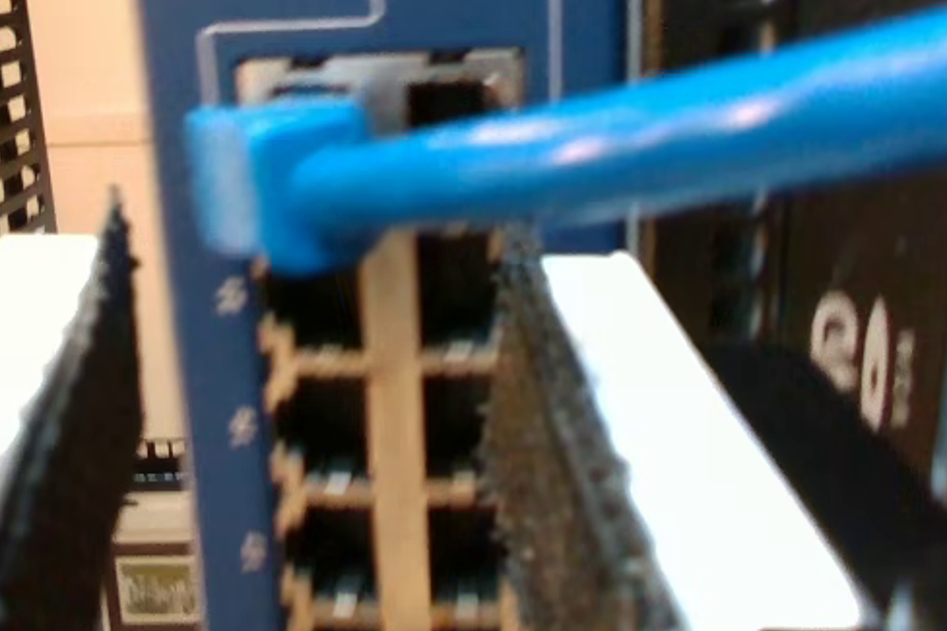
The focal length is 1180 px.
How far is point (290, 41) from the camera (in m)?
0.113
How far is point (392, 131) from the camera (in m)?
0.116
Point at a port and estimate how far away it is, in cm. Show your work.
Position in the image: (457, 400)
Endpoints: (456, 377), (456, 478)
Size in the image = 478 - 377 = 101 px
Actual size: about 1.1 cm
Distance = focal length * actual size / size in the image = 1180 * 1.1 / 101 = 12.9 cm
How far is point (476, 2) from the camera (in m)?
0.111
